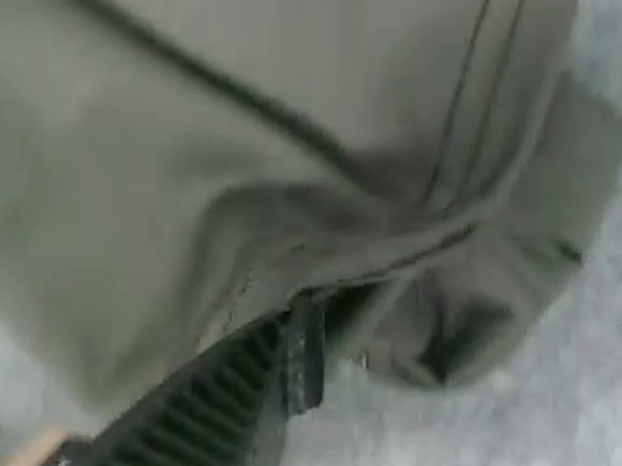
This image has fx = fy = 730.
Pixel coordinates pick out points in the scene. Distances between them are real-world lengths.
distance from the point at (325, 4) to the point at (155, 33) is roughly 0.042m
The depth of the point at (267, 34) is 0.178m.
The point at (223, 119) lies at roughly 0.185m from the camera.
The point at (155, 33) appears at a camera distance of 0.181m.
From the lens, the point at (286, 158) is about 0.187m away.
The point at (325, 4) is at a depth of 0.174m.
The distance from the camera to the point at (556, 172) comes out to 0.186m.
